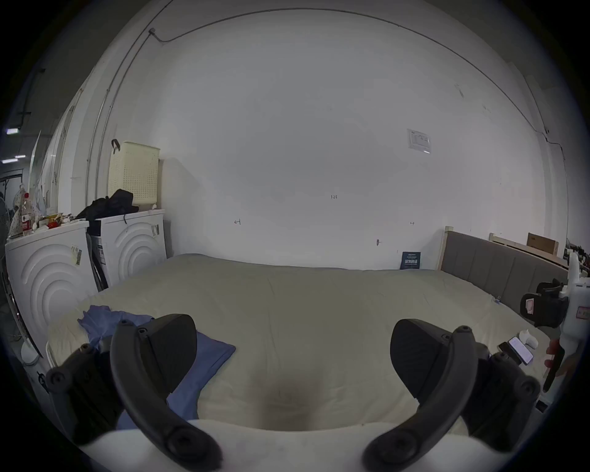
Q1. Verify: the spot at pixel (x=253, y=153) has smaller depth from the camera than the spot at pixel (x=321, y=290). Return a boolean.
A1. False

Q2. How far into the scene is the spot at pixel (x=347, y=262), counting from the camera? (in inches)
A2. Approx. 45.6 inches

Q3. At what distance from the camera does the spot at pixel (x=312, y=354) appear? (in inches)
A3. Approx. 15.9 inches

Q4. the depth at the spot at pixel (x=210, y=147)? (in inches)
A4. Approx. 41.9 inches

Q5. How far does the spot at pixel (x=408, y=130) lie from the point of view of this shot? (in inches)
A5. Approx. 37.7 inches

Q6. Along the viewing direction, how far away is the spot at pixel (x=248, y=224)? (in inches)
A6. Approx. 45.4 inches

